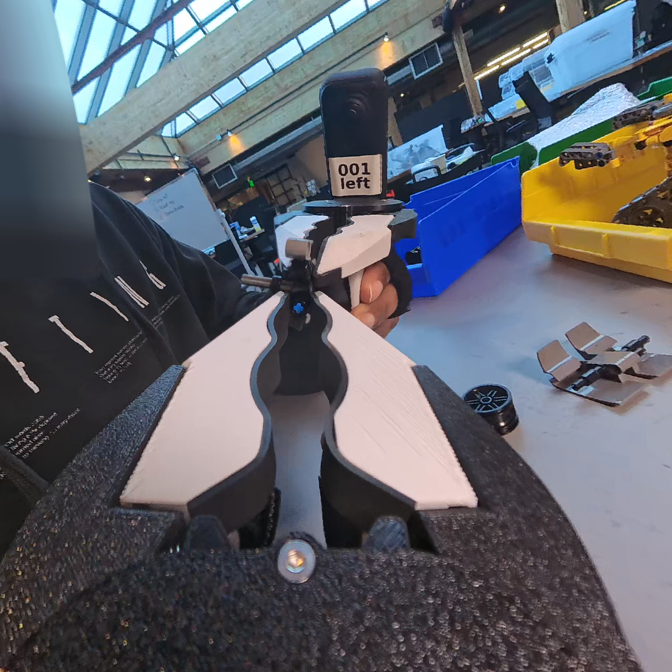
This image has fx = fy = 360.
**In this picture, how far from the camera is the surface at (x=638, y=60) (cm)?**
252.5 cm.

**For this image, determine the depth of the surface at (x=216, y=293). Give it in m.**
0.413 m.

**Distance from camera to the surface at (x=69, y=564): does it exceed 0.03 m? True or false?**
True.

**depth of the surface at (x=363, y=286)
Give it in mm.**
201 mm.

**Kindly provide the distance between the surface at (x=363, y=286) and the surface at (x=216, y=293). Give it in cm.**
26.5 cm.

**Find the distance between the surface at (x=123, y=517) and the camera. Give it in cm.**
5.8 cm.

